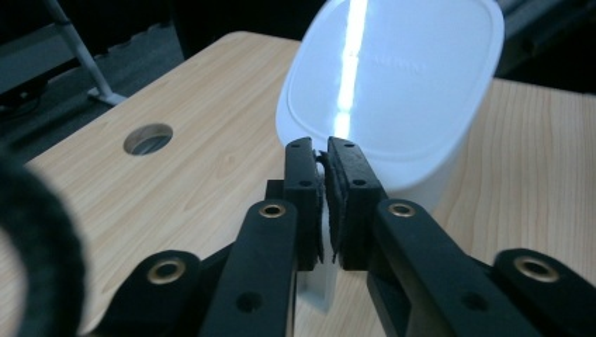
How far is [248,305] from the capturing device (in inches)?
2.04

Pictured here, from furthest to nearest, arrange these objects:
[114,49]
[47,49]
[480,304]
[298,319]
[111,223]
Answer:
[114,49] → [47,49] → [111,223] → [298,319] → [480,304]

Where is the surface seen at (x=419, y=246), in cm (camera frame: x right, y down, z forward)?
(2.4, 1.6, 6.0)

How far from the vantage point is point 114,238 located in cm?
22.3

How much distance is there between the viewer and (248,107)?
33.0 cm

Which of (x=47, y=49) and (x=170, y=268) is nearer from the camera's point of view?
(x=170, y=268)

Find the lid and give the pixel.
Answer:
[394,77]

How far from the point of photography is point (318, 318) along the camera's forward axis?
6.92 inches

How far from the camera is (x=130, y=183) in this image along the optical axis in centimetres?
26.1

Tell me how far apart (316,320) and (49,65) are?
5.432ft

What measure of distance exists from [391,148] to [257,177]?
0.166 metres

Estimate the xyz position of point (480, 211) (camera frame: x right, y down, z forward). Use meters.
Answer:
(0.133, 0.032, 0.220)

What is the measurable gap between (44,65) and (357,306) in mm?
1659

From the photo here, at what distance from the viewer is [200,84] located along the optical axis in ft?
1.213

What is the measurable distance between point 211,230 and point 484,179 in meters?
0.215

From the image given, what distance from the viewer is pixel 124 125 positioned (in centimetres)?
32.1

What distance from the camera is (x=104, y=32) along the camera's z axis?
1.833 metres

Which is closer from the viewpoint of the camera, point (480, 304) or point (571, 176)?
point (480, 304)
